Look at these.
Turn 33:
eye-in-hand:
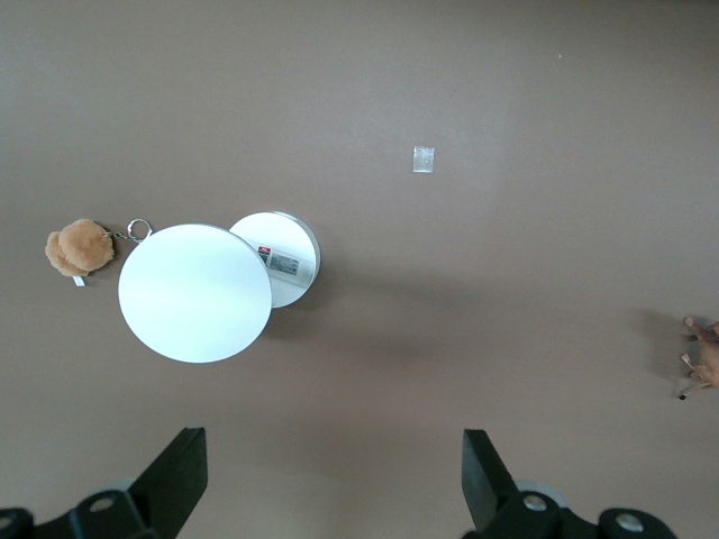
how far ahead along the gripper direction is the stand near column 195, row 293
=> about 18.6 centimeters
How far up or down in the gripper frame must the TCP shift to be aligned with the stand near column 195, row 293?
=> 3.1 centimeters up
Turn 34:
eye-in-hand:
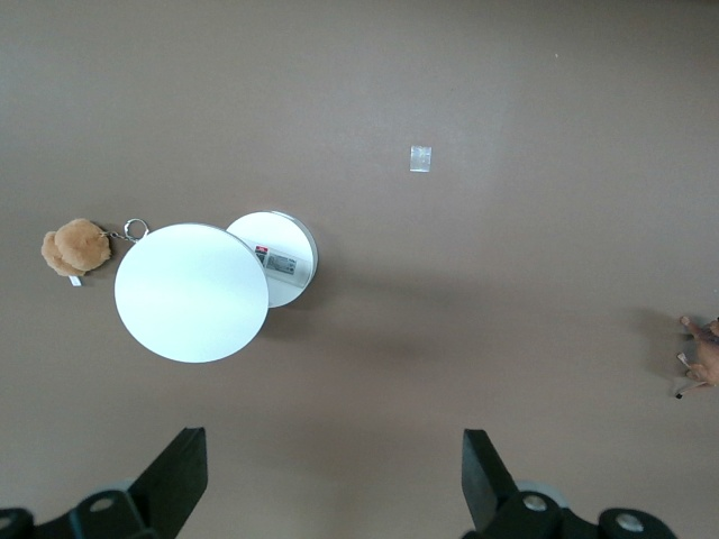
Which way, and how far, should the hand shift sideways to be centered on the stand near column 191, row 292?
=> 12.6 centimeters left
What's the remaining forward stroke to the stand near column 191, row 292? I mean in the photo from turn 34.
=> about 18.5 centimeters
